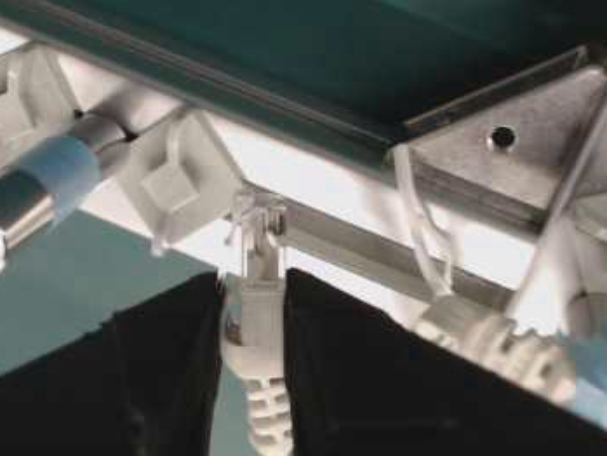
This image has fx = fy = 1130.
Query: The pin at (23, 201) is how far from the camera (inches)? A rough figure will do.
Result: 7 inches
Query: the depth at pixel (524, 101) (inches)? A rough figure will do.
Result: 8 inches
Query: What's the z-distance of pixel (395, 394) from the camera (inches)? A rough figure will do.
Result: 4 inches
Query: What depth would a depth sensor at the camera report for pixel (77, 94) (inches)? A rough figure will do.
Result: 8 inches
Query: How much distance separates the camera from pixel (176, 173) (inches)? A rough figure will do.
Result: 8 inches
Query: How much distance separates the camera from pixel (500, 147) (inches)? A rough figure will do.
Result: 8 inches
